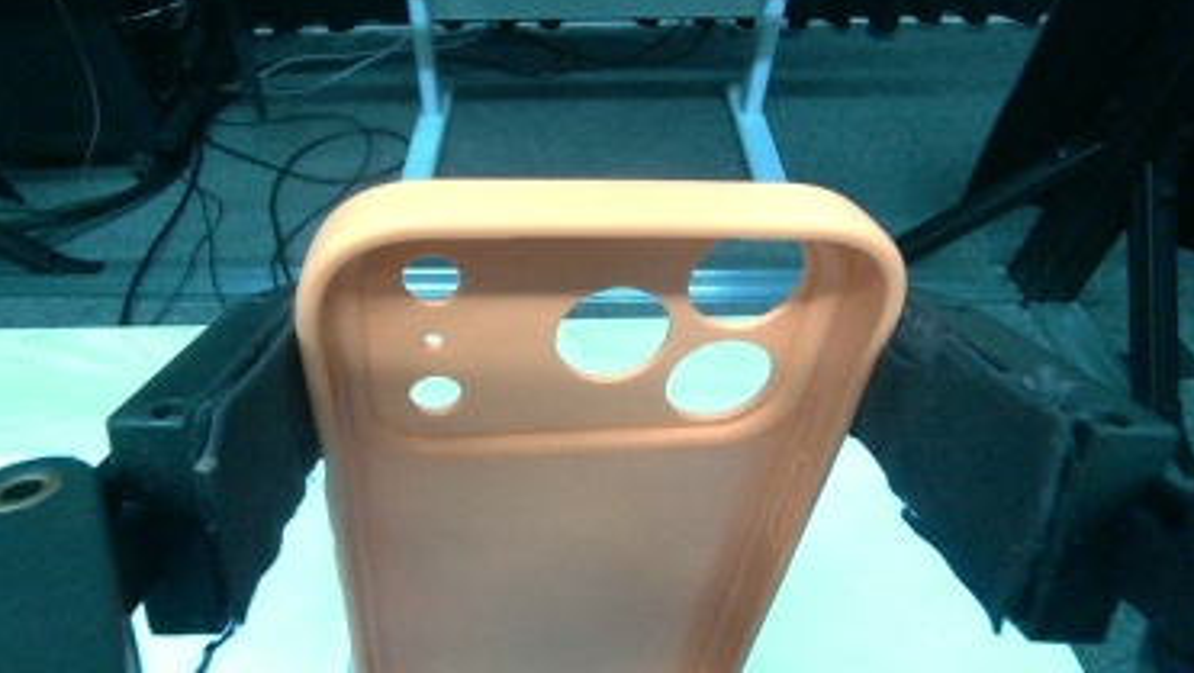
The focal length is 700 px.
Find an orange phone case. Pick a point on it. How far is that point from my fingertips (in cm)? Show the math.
Where the fingertips would meet: pixel (575, 325), depth ≈ 11.2 cm
Orange phone case: pixel (571, 520), depth ≈ 10.4 cm
Ahead = object depth - fingertip depth = 10.4 - 11.2 = -0.8 cm
Right of the fingertips ≈ -0.1 cm
Down from the fingertips ≈ 2.8 cm
Distance = sqrt(ahead^2 + right^2 + down^2) = sqrt((-0.8)^2 + (-0.1)^2 + 2.8^2) = 2.9 cm
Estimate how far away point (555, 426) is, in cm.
9.5
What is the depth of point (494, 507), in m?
0.100
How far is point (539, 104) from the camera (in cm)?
170.5
